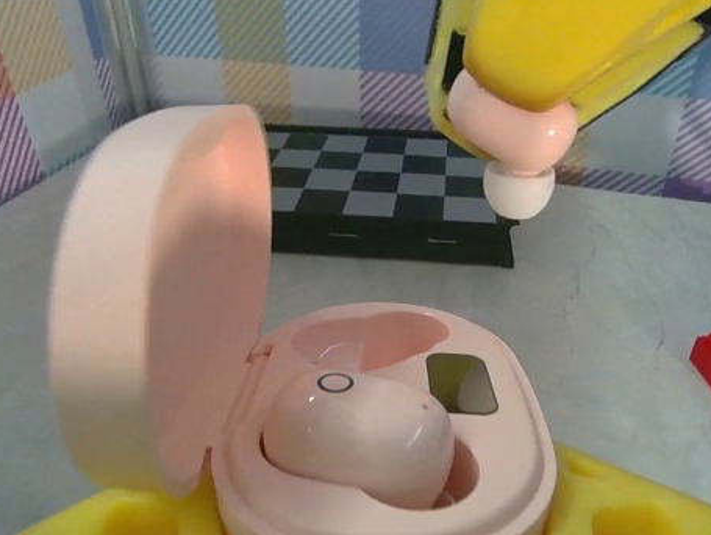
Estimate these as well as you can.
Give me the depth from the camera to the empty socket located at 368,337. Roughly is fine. 10 centimeters
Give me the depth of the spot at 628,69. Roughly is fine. 11 centimeters
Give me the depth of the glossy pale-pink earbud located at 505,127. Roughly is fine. 9 centimeters
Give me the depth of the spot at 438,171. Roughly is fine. 55 centimeters
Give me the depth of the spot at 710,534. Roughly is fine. 6 centimeters
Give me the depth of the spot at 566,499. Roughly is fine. 7 centimeters
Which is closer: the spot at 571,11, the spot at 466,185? The spot at 571,11
